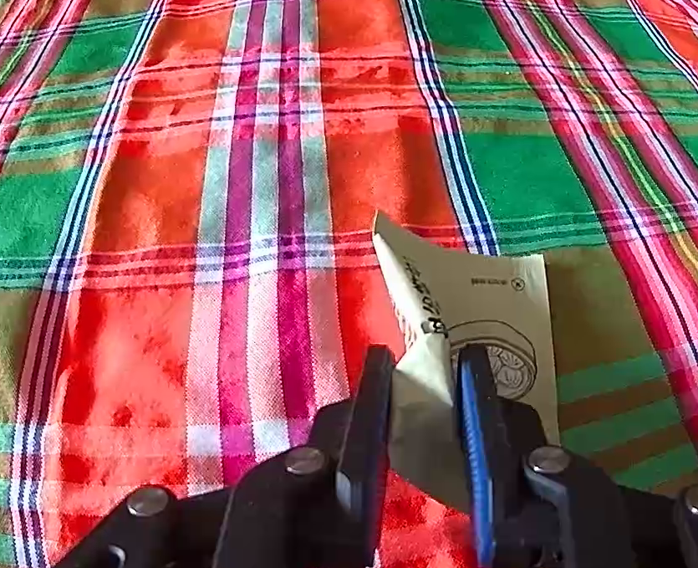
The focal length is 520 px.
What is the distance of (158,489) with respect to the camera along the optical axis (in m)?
0.072

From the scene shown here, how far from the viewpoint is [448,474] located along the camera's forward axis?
103 millimetres

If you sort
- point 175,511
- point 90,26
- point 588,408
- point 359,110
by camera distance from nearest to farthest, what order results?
1. point 175,511
2. point 588,408
3. point 359,110
4. point 90,26

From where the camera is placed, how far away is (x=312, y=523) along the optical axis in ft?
0.231

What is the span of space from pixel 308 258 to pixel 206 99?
0.283 feet

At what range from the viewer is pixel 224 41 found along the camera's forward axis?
210 millimetres

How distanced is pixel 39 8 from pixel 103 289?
0.217 metres

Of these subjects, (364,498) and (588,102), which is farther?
(588,102)

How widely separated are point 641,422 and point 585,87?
0.528 feet

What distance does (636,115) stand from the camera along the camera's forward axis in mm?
197

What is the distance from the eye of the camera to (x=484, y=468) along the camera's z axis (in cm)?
7.4

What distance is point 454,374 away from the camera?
0.106 metres

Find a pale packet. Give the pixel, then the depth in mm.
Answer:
(481, 314), 123 mm

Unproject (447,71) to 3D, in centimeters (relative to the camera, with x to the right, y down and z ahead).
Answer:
(4.1, -9.2, 20.6)

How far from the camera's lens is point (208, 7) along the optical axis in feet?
0.747

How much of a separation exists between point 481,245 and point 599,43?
0.166 metres

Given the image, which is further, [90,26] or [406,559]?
[90,26]

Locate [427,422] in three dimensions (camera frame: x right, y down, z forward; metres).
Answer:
(0.015, 0.029, 0.102)
